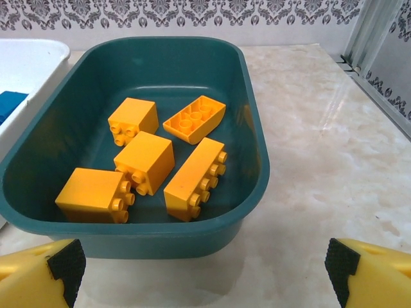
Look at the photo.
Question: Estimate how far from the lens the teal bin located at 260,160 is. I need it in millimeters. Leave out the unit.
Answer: 157

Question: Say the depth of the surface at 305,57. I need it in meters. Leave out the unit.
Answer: 0.408

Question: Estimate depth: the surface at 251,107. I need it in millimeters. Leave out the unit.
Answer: 196

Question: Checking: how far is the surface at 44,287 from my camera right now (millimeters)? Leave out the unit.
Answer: 72

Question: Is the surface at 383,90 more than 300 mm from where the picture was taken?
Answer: yep

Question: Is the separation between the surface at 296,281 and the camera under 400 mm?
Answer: yep

